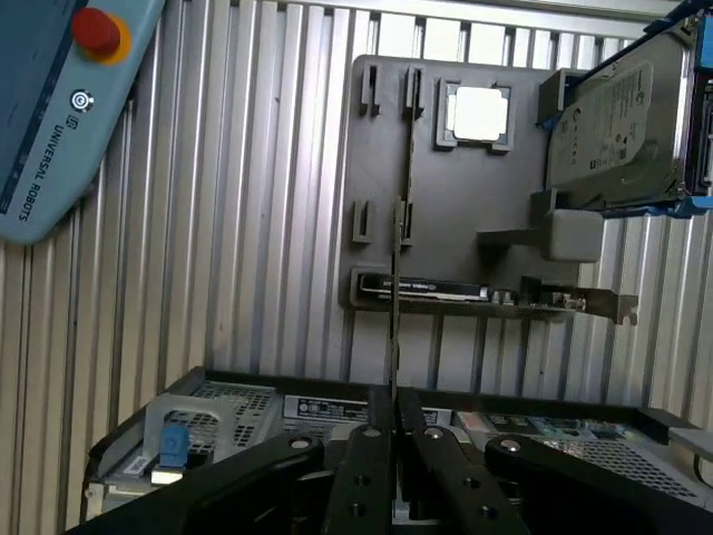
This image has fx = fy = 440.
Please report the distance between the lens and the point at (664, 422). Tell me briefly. From the viewpoint of this photo, the point at (664, 422) is 14 inches away.
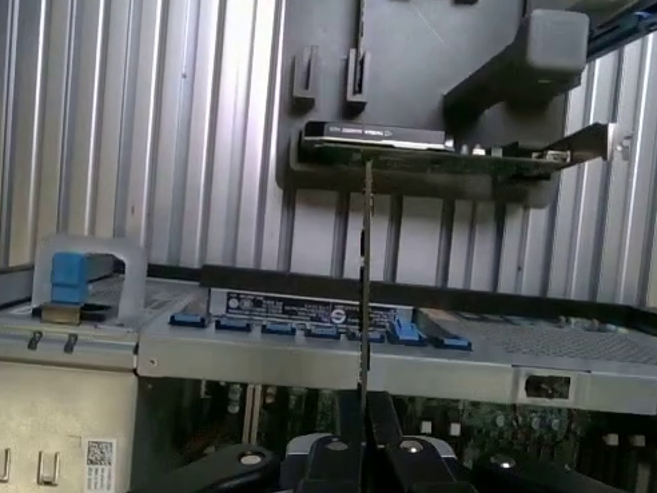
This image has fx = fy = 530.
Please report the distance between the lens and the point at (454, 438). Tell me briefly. From the viewpoint of this photo, the point at (454, 438) is 15 inches away.
